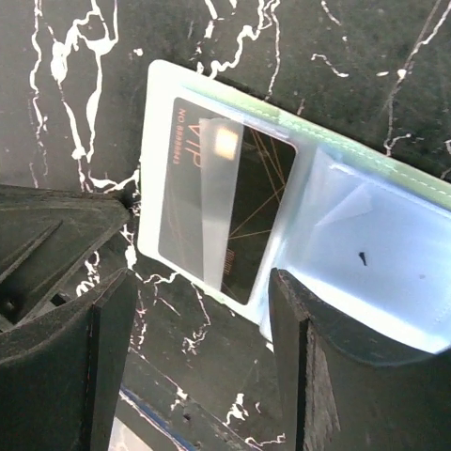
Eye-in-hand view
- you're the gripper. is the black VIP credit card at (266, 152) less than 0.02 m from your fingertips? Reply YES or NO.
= NO
